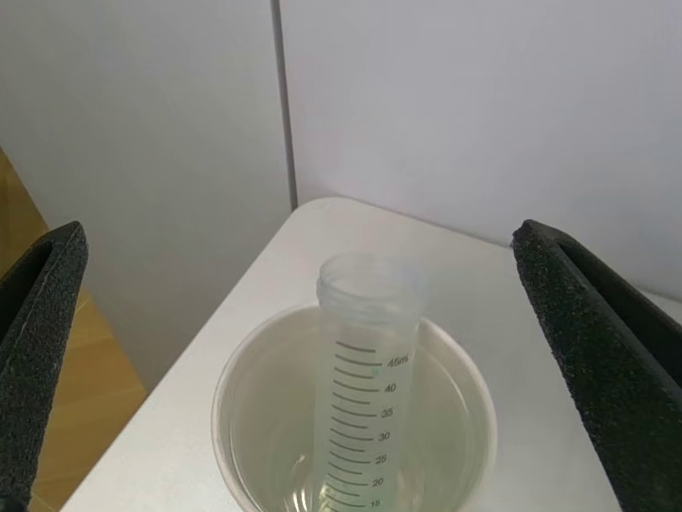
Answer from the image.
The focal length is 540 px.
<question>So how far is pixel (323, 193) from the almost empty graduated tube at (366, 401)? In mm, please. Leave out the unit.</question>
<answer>216</answer>
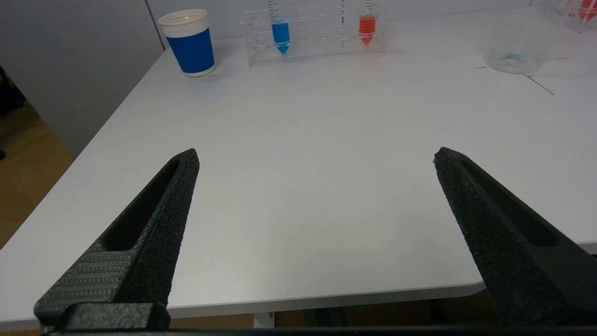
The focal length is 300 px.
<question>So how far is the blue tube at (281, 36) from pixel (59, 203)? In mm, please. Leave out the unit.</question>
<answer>410</answer>
